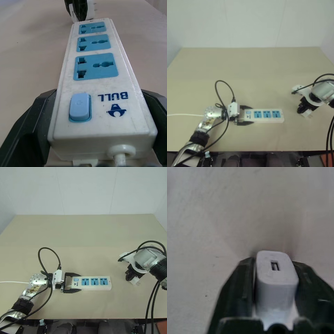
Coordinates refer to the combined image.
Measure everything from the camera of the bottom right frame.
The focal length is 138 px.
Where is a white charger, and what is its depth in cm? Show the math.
Pixel: (276, 275)
Opposite edges: (255, 289), (295, 290)
Size in pixels = √((295 - 255)² + (290 - 289)²) = 40 px
True size ≈ 2.3 cm
Distance from the camera = focal length · true size / size in pixels = 138 · 2.3 / 40 = 7.9 cm
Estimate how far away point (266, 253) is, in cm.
8.8
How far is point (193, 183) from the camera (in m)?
0.079
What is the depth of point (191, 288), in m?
0.120
